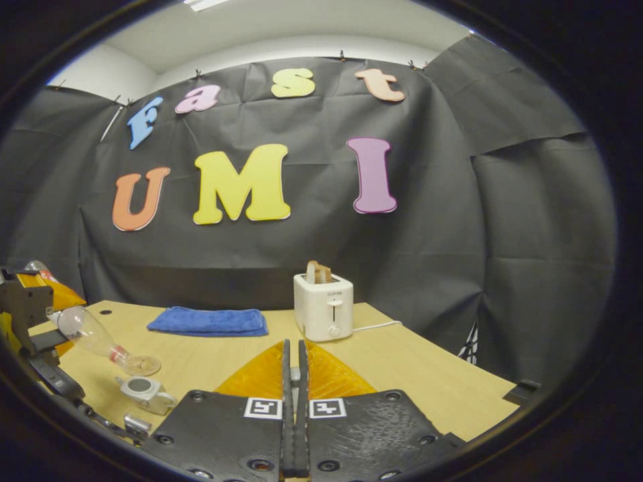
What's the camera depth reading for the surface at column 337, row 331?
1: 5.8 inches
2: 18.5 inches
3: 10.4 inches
2

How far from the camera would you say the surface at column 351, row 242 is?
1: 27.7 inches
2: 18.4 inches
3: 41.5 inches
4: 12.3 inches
1

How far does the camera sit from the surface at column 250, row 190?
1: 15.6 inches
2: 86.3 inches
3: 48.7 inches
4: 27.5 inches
4

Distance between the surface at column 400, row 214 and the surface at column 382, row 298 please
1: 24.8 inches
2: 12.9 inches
2

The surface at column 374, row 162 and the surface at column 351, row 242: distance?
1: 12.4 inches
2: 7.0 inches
1

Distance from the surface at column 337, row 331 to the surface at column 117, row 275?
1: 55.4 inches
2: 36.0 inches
2

